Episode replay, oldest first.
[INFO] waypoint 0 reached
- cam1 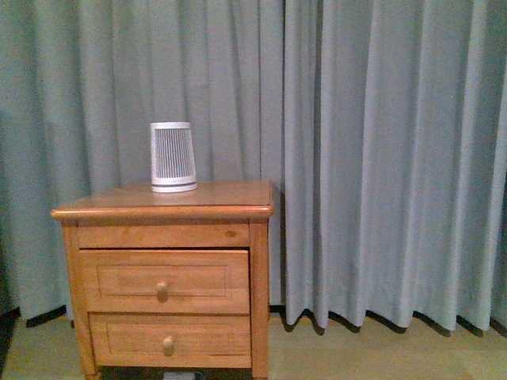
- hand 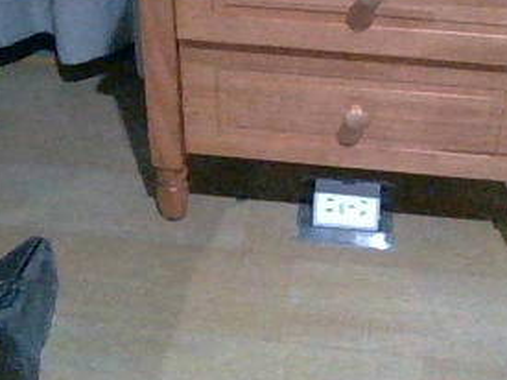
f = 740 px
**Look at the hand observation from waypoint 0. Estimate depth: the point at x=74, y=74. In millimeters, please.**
Approximately 1209 millimeters.

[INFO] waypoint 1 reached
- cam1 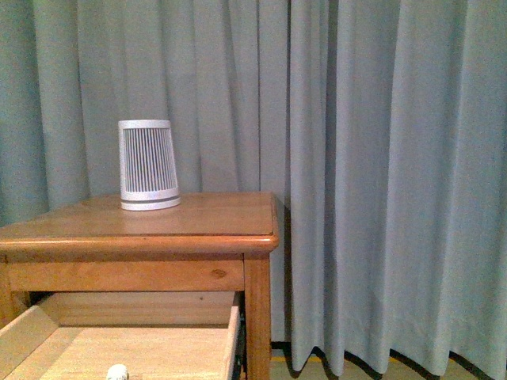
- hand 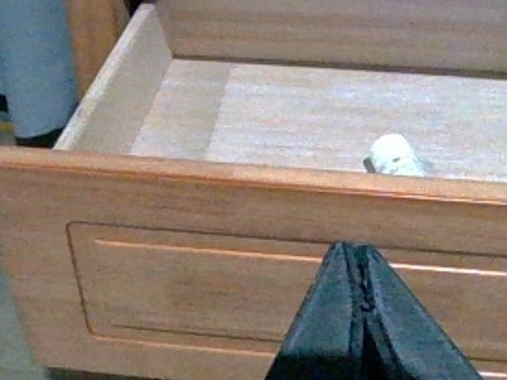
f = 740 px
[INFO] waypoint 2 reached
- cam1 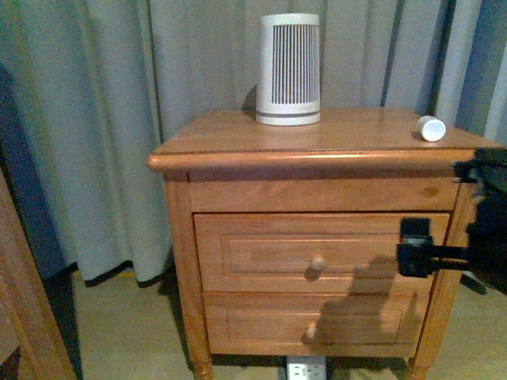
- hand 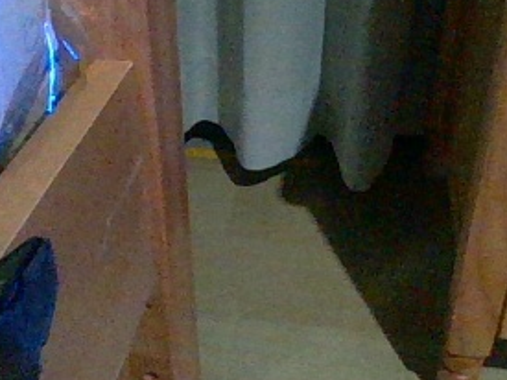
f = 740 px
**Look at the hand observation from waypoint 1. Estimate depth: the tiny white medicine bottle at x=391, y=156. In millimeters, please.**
Approximately 475 millimeters.

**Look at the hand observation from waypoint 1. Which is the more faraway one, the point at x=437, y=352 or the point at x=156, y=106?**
The point at x=156, y=106.

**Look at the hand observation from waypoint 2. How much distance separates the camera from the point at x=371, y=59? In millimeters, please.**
Approximately 805 millimeters.

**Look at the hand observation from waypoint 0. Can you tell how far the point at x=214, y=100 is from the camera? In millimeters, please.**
Approximately 769 millimeters.

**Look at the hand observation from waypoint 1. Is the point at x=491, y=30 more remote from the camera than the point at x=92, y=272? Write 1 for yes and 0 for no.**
1

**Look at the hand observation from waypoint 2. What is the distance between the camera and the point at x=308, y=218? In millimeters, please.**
Approximately 930 millimeters.

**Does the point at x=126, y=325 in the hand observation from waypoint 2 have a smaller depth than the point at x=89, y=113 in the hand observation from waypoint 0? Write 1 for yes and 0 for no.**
1

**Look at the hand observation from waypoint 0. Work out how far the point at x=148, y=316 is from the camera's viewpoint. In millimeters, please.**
Approximately 786 millimeters.

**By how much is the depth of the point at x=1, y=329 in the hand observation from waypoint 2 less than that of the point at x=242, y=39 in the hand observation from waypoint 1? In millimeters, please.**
496 millimeters.

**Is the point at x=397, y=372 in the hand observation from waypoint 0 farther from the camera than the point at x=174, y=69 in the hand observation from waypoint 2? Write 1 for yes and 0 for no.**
1

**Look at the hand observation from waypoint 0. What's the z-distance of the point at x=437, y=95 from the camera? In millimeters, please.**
Approximately 719 millimeters.

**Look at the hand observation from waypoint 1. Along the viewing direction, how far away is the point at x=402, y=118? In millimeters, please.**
Approximately 537 millimeters.

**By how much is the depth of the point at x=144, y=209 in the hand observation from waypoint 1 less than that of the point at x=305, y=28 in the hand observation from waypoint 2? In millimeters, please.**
473 millimeters.

